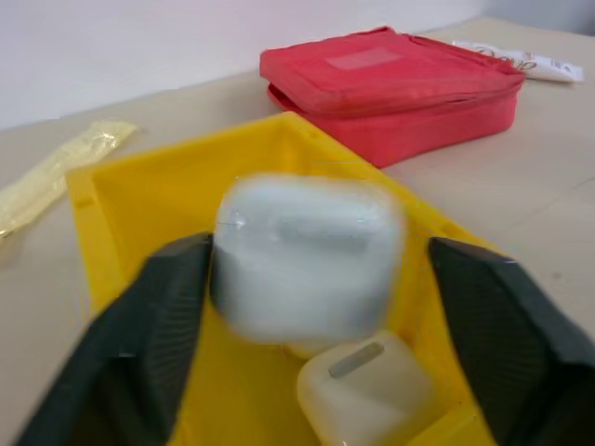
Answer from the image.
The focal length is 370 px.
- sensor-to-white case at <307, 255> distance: 89 millimeters
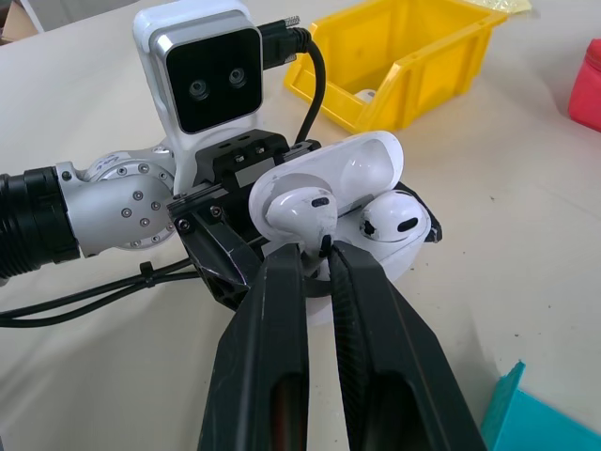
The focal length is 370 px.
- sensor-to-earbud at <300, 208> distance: 109 millimeters
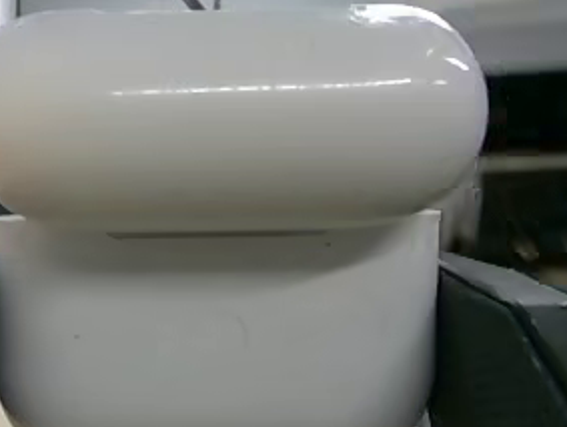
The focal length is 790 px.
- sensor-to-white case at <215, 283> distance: 87 millimeters
